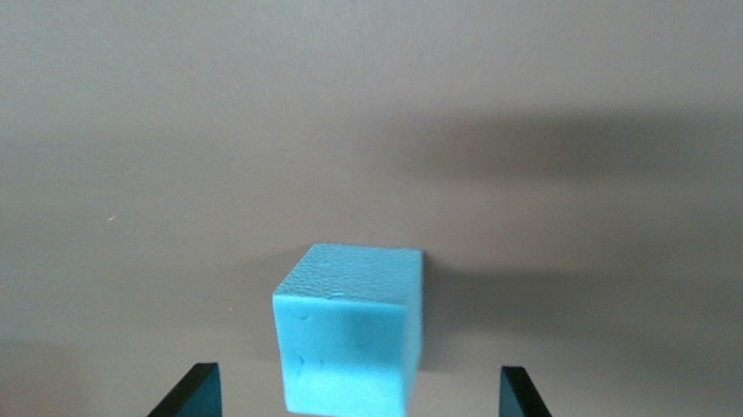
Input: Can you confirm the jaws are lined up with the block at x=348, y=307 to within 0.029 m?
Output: Yes.
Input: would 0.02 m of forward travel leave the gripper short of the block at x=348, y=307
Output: Yes.
